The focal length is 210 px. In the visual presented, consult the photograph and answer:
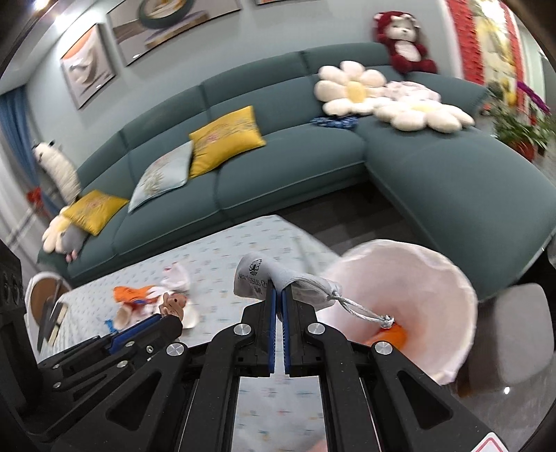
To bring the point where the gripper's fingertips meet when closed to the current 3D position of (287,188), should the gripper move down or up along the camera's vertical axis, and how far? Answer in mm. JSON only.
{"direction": "up", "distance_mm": 224}

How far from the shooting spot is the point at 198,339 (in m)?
0.34

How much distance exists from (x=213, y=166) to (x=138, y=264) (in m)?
0.64

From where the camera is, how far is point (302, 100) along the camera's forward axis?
115.3 cm

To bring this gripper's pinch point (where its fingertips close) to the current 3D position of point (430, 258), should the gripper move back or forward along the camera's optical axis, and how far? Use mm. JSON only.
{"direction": "forward", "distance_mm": 166}

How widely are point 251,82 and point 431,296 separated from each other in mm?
1447

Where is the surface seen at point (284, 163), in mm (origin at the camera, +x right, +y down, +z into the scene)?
(22, -291, 865)

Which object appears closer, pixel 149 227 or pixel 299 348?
pixel 299 348

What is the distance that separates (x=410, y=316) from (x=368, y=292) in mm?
120

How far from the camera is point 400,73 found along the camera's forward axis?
3.485ft

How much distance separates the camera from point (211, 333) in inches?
13.50

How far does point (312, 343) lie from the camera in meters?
0.07

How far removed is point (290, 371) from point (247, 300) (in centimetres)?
32.3

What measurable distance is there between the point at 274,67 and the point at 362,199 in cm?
102.6

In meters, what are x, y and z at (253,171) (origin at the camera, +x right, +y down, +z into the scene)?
(-0.111, -0.265, 0.884)

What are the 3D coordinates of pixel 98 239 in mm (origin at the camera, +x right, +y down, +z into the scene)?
(-1130, 32, 995)

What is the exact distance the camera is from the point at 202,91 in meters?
1.15

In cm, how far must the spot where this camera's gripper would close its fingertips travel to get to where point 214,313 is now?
29.7

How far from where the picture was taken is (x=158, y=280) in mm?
494

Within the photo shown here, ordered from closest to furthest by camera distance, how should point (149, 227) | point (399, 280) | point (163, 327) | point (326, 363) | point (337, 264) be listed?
point (326, 363) → point (163, 327) → point (337, 264) → point (399, 280) → point (149, 227)

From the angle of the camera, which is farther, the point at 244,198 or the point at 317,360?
the point at 244,198

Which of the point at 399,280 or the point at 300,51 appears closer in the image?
the point at 399,280

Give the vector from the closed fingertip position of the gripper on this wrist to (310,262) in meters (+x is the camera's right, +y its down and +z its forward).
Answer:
(0.066, 0.025, 0.333)

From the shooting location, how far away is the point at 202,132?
3.712 ft

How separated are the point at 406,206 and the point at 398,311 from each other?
1.176 ft

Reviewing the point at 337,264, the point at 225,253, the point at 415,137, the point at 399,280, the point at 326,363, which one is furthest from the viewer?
the point at 415,137

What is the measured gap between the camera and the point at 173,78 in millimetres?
1111
